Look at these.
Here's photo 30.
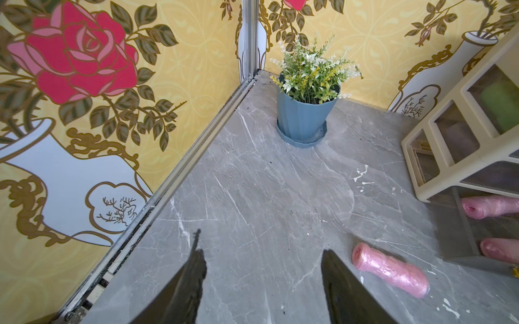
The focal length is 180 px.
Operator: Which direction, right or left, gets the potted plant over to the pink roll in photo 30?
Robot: right
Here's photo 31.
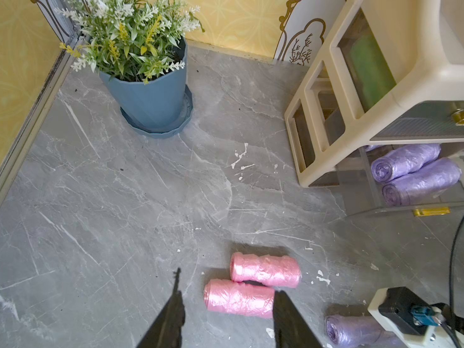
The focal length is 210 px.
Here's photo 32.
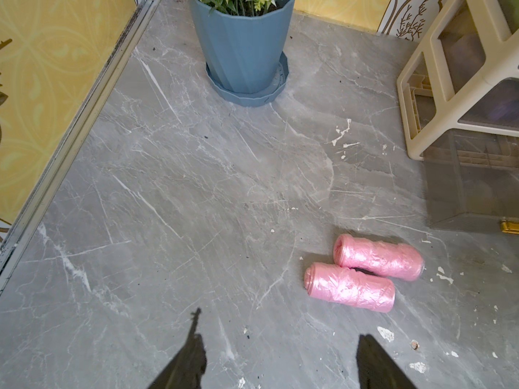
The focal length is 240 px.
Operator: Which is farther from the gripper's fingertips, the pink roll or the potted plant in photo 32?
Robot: the potted plant
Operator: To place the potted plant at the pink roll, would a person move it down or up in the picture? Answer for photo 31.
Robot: down
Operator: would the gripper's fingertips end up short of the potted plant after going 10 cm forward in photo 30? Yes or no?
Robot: yes
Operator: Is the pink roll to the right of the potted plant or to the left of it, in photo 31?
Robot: right
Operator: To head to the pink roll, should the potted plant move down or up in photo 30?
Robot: down
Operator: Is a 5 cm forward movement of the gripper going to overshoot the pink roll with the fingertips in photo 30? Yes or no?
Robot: no
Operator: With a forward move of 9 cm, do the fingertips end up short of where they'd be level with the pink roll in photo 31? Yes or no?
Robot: yes
